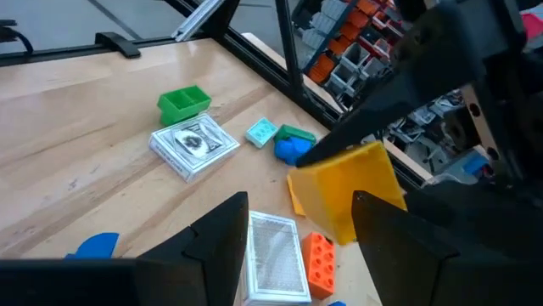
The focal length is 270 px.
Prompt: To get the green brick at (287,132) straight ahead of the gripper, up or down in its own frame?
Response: For pointing at the green brick at (287,132), the required vertical shift in gripper coordinates is down.

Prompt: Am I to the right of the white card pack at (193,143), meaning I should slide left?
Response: Yes.

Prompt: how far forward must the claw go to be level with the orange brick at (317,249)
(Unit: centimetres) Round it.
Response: 15 cm or so.

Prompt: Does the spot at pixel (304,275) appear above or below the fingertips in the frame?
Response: In the frame, the spot at pixel (304,275) is below the fingertips.

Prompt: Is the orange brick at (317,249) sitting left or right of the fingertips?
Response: Right, that's it.

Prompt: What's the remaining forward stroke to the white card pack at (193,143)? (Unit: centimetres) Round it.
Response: Around 21 cm forward.

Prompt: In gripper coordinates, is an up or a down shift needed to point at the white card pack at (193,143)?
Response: Move the gripper down.

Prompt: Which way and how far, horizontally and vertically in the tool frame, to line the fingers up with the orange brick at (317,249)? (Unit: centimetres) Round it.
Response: The gripper should go 4 cm right and 15 cm down.

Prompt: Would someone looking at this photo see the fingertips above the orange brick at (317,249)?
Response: Yes.

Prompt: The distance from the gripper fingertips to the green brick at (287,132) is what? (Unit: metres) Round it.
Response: Around 0.32 m to the green brick at (287,132).

